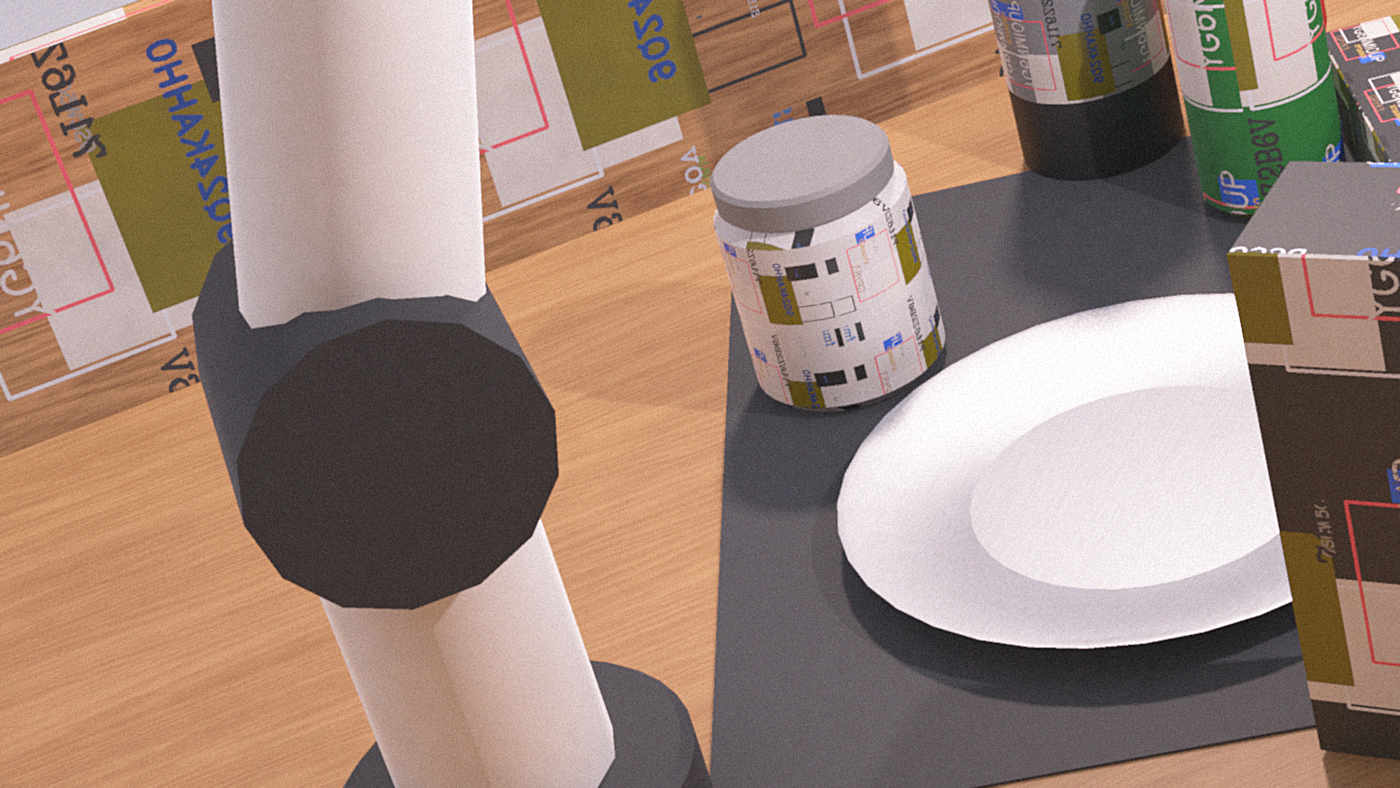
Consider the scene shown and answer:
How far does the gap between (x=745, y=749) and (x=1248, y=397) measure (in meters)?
0.255

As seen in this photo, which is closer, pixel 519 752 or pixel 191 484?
pixel 519 752

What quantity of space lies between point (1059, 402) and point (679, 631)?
0.602ft

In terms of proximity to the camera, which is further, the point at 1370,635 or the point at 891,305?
the point at 891,305

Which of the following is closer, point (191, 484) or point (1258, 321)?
point (1258, 321)

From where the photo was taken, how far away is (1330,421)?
0.866 metres

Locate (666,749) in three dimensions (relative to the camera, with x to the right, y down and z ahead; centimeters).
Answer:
(-1.1, 12.0, 97.7)

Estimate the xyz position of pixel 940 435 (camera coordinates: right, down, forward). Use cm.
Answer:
(9.5, 1.6, 114.6)

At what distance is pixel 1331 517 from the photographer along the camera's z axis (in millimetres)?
886

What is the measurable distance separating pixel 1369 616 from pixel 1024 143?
47.7 cm

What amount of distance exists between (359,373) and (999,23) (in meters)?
0.536

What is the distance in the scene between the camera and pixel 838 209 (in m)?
1.154

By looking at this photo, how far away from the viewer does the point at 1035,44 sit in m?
1.290

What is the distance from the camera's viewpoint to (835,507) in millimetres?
1142

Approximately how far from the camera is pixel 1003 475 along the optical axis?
112.3 centimetres

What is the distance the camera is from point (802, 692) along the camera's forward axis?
104.4cm

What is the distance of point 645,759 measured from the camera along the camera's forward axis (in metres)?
0.975
